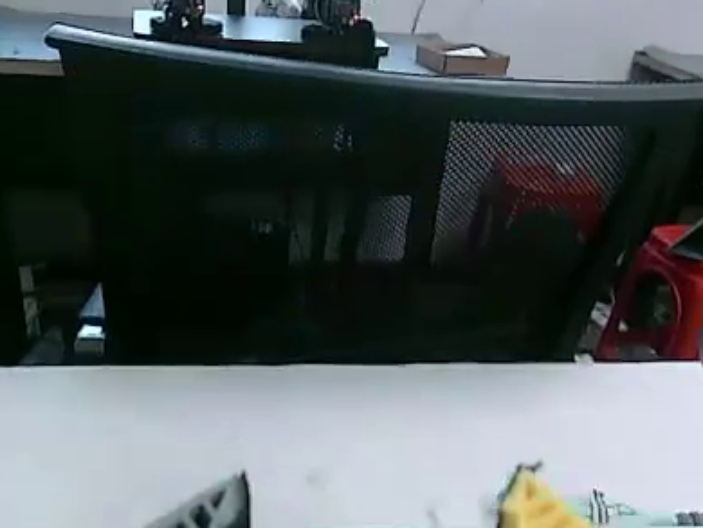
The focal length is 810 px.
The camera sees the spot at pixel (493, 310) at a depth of 70.3 centimetres.
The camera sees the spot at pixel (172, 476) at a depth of 41.7 centimetres.
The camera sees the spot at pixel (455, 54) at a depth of 149.1 centimetres.
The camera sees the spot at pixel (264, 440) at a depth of 44.9 centimetres.
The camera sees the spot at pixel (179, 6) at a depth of 99.9 centimetres.
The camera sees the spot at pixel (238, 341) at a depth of 68.6 centimetres.
